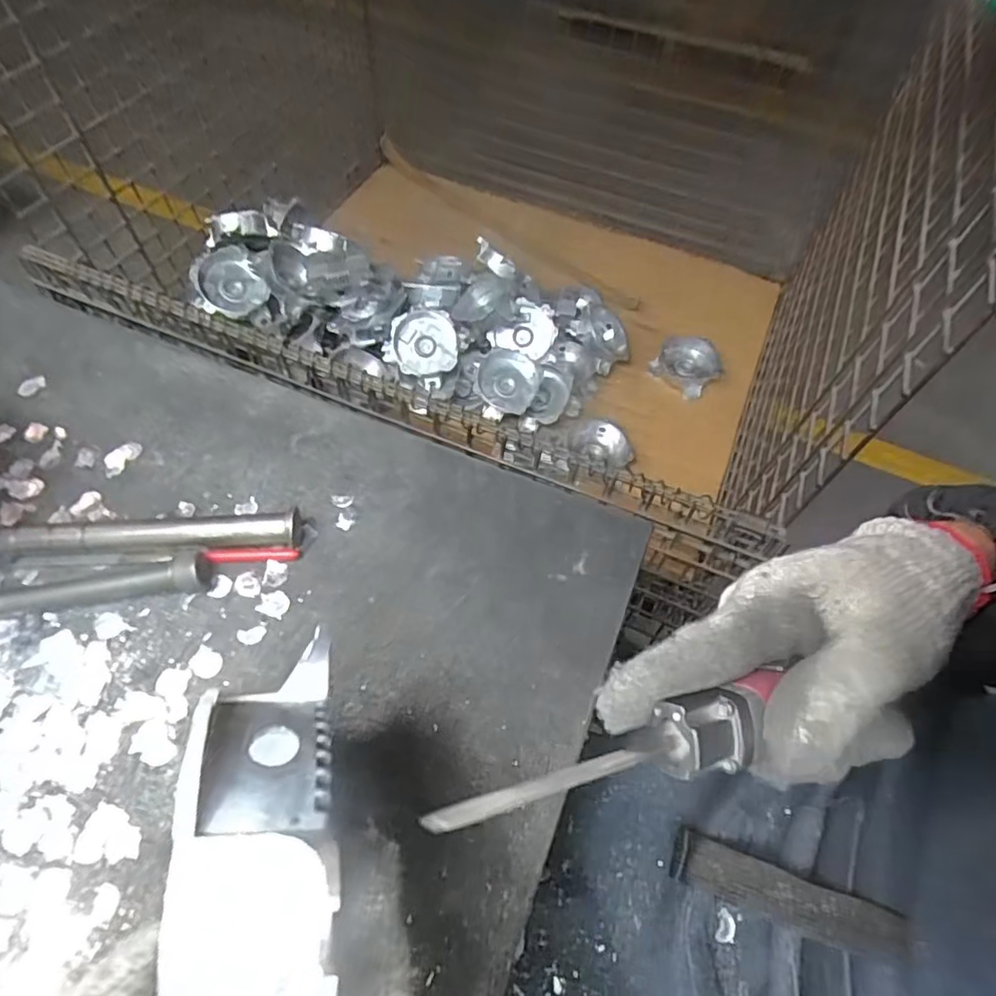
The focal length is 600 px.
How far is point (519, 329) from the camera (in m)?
1.201
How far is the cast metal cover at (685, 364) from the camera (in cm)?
130.4
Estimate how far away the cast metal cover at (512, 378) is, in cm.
117.9
